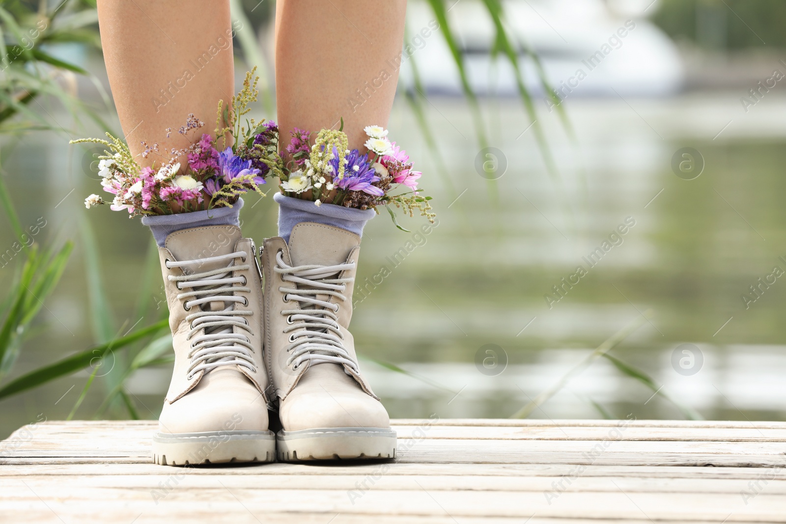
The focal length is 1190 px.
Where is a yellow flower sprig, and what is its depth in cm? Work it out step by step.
Location: (236, 109)
Opposite edges: (217, 145), (255, 67)
Span in the image = √((255 − 217)² + (145 − 67)²) = 87 px
Actual span ≈ 8.1 cm
Distance = focal length × actual span / span in the image = 1190 × 8.1 / 87 = 110.8 cm
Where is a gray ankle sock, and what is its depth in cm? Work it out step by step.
Location: (192, 221)
Opposite edges: (142, 223), (239, 212)
Span in the image = √((239 − 142)² + (223 − 212)²) = 98 px
Actual span ≈ 9.1 cm
Distance = focal length × actual span / span in the image = 1190 × 9.1 / 98 = 110.5 cm
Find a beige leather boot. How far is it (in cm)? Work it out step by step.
Location: (214, 350)
Opposite edges: (211, 225), (216, 461)
Span in the image = √((216 − 211)² + (461 − 225)²) = 236 px
Actual span ≈ 21.8 cm
Distance = focal length × actual span / span in the image = 1190 × 21.8 / 236 = 109.9 cm
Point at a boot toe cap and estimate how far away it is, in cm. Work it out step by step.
Location: (216, 409)
Opposite edges: (159, 417), (266, 404)
Span in the image = √((266 − 159)² + (417 − 404)²) = 108 px
Actual span ≈ 9.4 cm
Distance = focal length × actual span / span in the image = 1190 × 9.4 / 108 = 103.6 cm
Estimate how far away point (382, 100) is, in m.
1.138
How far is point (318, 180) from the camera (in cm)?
110.6
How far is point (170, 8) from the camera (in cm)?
107.2
